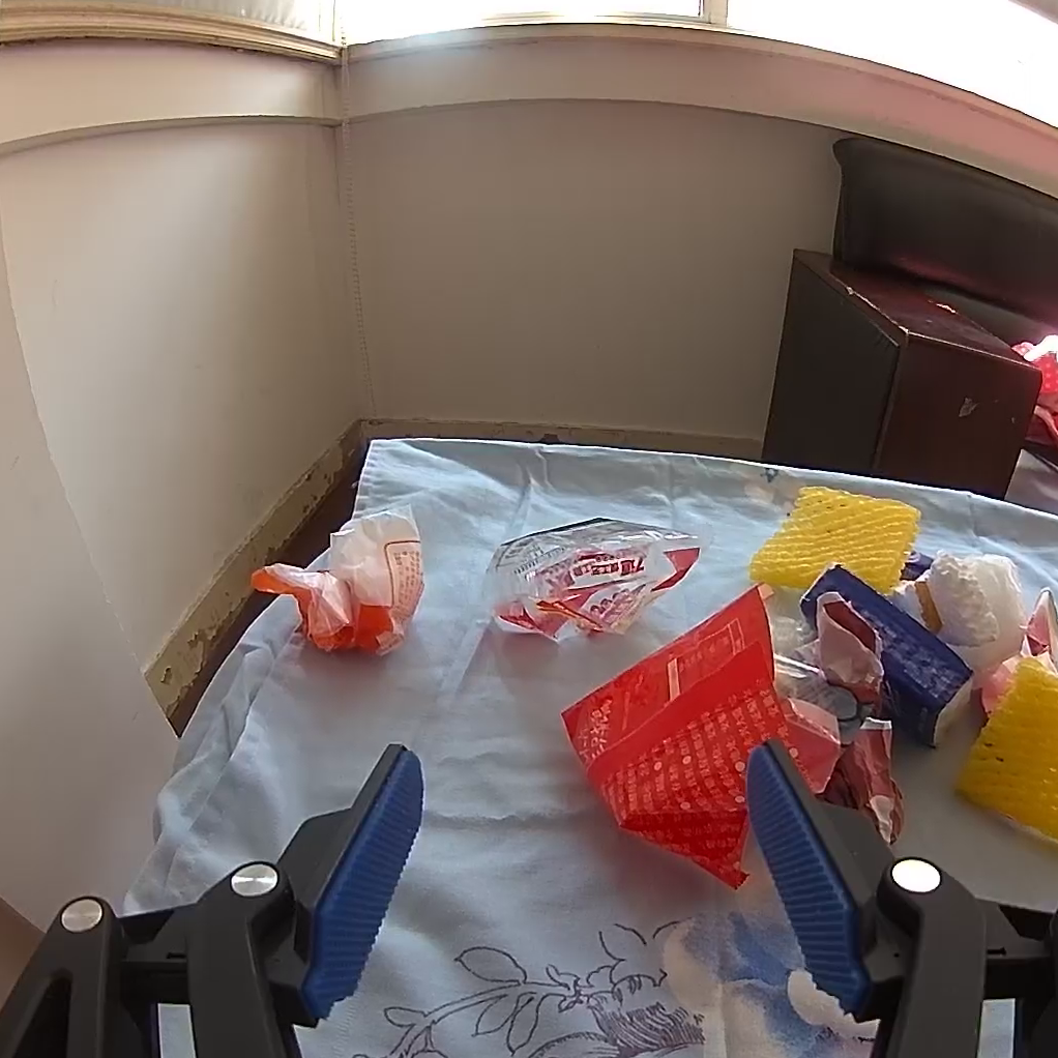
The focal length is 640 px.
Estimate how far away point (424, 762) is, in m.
0.224
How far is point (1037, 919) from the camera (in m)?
0.065
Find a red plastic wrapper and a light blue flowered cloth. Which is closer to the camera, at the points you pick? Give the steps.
Red plastic wrapper: pixel (591, 575), depth ≈ 27.4 cm
Light blue flowered cloth: pixel (585, 1037), depth ≈ 14.4 cm
Compare the depths: 14.4 < 27.4
Closer to the camera: light blue flowered cloth
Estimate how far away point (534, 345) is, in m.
1.303
